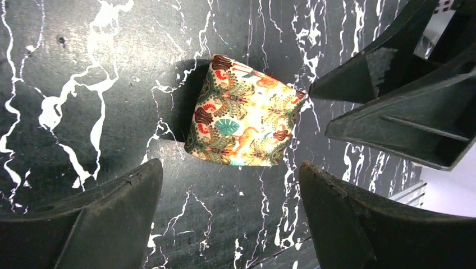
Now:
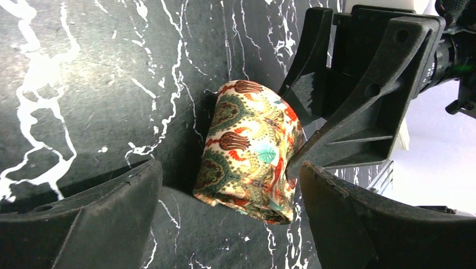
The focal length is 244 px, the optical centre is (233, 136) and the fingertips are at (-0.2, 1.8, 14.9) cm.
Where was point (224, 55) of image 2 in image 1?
[246, 31]
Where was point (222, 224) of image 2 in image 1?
[220, 171]
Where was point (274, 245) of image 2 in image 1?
[268, 211]
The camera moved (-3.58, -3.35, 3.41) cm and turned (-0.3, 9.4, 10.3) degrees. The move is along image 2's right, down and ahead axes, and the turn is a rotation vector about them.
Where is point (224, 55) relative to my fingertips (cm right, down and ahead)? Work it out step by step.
Match in image 1: (246, 31)
Lens distortion: small
Corrected for the turn = (246, 31) rotated by (0.3, -9.4, -10.3) degrees = (187, 31)
Shift in x = 187 - 224 = -37 px
Pixels from centre = 187 - 233 = -46 px
Depth = (focal length * move right - pixels from centre * move ahead) / shift = (244 * (-3.58) - (-46) * 3.41) / (-37) = (-873.52 - (-156.86)) / (-37) = -716.66 / (-37) = 19.4 cm
Right of the camera = (x - centre x) * depth / focal length = (224 - 233) * 19.4 / 244 = -0.7 cm
Down from the camera = (y - centre y) * depth / focal length = (55 - 136) * 19.4 / 244 = -6.4 cm
Offset = (right, down, depth) - fingertips = (-0.7, -6.4, 19.4) - (-0.2, 1.8, 14.9) = (-0.5, -8.2, 4.5) cm
Would closing now pinch that exact spot? no
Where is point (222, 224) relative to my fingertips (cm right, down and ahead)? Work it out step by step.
Match in image 1: (220, 171)
Lens distortion: small
Corrected for the turn = (220, 171) rotated by (0.3, -9.4, -10.3) degrees = (186, 176)
Shift in y = 176 - 224 = -48 px
Pixels from centre = 176 - 136 = 40 px
Depth = (focal length * move down - pixels from centre * move ahead) / shift = (244 * (-3.35) - 40 * 3.41) / (-48) = (-817.4 - 136.4) / (-48) = -953.8 / (-48) = 19.9 cm
Right of the camera = (x - centre x) * depth / focal length = (222 - 233) * 19.9 / 244 = -0.9 cm
Down from the camera = (y - centre y) * depth / focal length = (224 - 136) * 19.9 / 244 = 7.2 cm
Offset = (right, down, depth) - fingertips = (-0.9, 7.2, 19.9) - (-0.2, 1.8, 14.9) = (-0.7, 5.4, 5.0) cm
Would closing now pinch that exact spot? no
